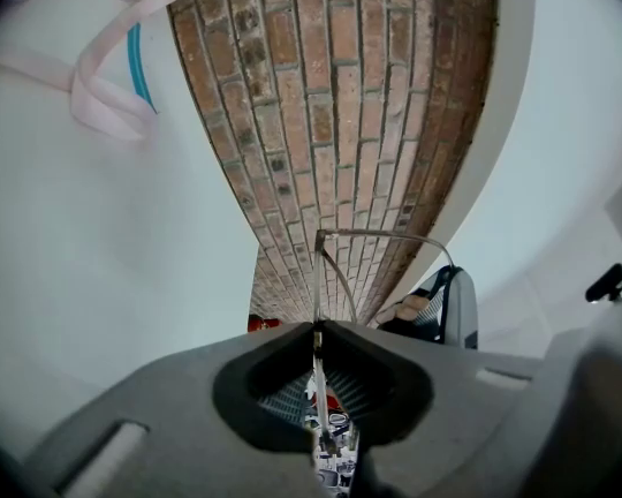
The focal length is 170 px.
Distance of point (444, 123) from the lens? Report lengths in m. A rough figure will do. 0.32 metres
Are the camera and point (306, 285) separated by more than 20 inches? yes
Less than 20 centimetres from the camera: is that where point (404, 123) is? no
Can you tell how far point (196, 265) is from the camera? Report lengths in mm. 311 millimetres
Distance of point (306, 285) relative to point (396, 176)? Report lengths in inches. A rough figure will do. 30 inches
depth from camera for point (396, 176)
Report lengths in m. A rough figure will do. 0.46 metres
